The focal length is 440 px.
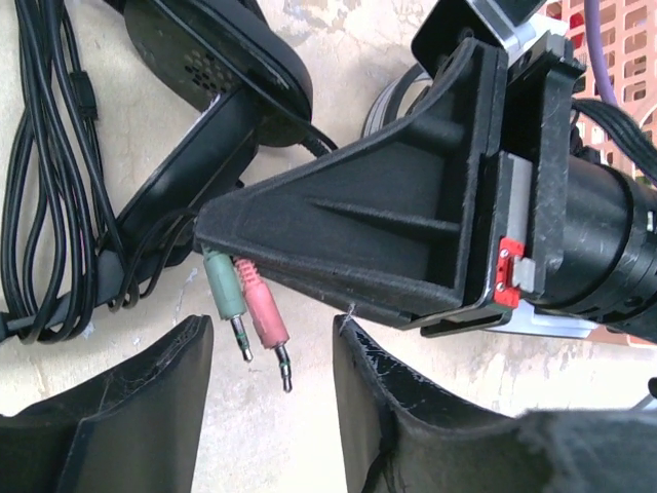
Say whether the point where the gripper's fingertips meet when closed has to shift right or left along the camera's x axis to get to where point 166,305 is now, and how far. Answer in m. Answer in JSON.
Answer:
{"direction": "left", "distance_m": 0.061}

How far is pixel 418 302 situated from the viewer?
0.135 metres

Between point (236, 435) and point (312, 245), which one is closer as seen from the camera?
point (312, 245)

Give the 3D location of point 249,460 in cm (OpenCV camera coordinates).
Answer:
(-4.3, 11.6, 23.5)

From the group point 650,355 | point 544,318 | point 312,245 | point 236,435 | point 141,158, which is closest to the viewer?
point 312,245

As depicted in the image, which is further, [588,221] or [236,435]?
[236,435]

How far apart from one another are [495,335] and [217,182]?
0.298m

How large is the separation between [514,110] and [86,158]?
16.6 cm

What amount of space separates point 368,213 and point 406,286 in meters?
0.027

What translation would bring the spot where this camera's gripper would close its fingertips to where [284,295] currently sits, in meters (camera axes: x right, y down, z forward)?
(-0.006, 0.002, 0.107)

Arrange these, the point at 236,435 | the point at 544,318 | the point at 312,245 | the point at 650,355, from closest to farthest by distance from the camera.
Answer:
the point at 312,245, the point at 236,435, the point at 544,318, the point at 650,355

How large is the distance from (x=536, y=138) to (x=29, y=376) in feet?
0.697

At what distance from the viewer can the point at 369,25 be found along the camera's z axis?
30.7 centimetres

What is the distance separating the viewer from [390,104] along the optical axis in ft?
0.887

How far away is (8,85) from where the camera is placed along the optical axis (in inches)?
6.85

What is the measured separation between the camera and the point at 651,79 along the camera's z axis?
348 millimetres

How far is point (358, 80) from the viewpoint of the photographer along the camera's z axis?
0.299 m

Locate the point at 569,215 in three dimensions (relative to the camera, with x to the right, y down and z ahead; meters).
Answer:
(0.078, -0.010, 0.148)

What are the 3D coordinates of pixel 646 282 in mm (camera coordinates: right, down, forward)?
(109, 13, 159)

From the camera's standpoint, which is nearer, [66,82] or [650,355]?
[66,82]

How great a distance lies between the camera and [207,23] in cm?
16.3

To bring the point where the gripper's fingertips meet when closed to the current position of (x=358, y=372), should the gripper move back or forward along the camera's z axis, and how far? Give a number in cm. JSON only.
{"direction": "back", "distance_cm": 5.3}

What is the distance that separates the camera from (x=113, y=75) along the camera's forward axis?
0.201 m

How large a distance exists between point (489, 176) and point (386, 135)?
0.114 ft

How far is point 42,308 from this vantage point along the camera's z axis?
0.156m

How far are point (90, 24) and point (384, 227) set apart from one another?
6.63 inches

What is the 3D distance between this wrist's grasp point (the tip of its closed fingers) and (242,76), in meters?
0.095
